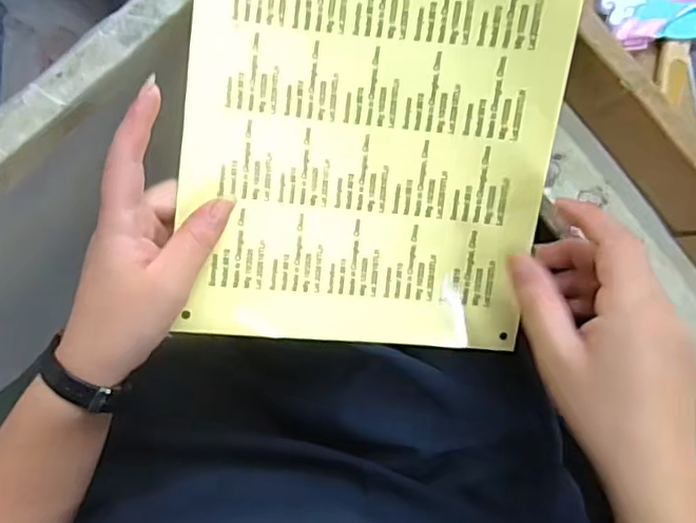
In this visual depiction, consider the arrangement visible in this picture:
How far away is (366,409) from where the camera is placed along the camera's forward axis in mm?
400

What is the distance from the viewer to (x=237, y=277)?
34.3cm

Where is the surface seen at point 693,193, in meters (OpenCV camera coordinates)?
(0.183, -0.038, 0.354)

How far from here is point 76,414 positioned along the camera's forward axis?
302mm

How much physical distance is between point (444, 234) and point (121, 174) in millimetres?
190

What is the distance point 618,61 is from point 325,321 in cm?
21.0

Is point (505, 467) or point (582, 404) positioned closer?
point (582, 404)

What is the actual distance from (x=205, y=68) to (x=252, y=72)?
27 millimetres

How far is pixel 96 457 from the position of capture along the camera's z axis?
0.344 metres

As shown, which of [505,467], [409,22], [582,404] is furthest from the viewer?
[505,467]

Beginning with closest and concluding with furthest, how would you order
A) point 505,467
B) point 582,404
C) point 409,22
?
point 582,404 → point 409,22 → point 505,467

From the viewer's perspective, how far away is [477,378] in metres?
0.400

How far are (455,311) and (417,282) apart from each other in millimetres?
30

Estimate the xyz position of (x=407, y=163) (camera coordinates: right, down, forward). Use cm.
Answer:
(3.3, -5.9, 36.6)

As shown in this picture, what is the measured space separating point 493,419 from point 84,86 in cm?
32.0

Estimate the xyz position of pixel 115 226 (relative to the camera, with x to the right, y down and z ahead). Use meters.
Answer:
(-0.116, -0.018, 0.292)

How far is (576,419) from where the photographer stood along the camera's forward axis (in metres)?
0.315

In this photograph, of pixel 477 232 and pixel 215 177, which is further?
pixel 477 232

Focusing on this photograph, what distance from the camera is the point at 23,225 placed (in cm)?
44.3

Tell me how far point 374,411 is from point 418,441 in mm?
31

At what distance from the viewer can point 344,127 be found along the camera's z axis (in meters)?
0.357

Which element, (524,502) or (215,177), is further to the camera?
(524,502)

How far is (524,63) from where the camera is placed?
13.58 inches
